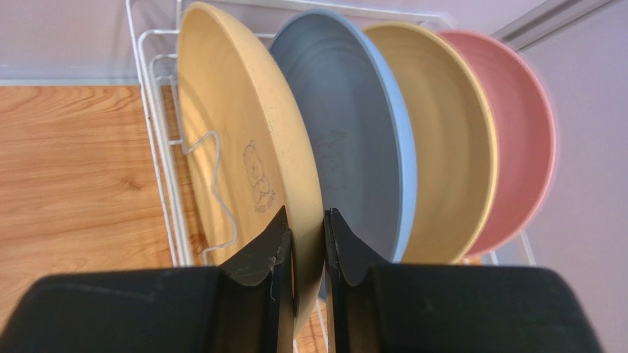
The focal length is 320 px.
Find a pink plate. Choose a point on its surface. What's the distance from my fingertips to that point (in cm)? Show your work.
Where the fingertips would meet: at (308, 211), depth ≈ 14.9 cm
Pink plate: at (511, 85), depth ≈ 22.9 cm
Ahead = object depth - fingertip depth = 22.9 - 14.9 = 8.0 cm
Right of the fingertips ≈ 14.7 cm
Down from the fingertips ≈ -8.3 cm
Total distance = sqrt(ahead^2 + right^2 + down^2) = sqrt(8.0^2 + 14.7^2 + (-8.3)^2) = 18.7 cm
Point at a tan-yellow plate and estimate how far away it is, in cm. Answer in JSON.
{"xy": [441, 89], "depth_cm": 20.3}
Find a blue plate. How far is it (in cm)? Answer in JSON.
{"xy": [334, 67], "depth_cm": 18.3}
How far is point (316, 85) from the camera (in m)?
0.199
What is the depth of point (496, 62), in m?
0.234
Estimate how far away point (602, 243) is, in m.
0.347
